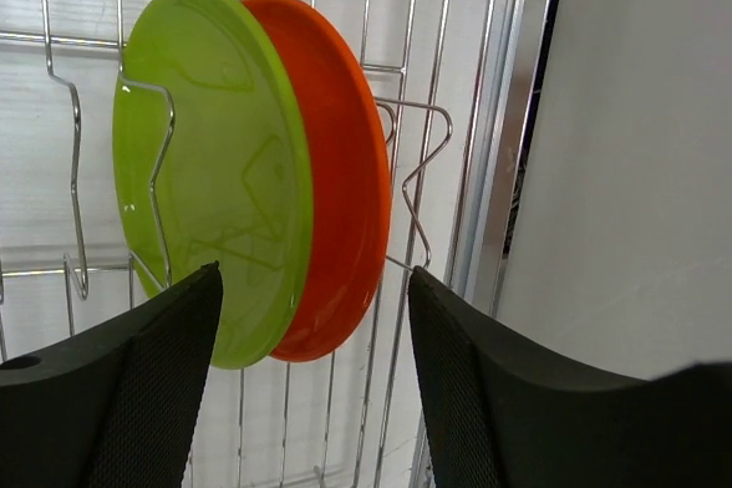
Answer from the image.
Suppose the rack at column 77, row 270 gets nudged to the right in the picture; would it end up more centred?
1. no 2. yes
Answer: 2
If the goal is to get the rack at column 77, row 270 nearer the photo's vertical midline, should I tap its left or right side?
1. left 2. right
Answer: 1
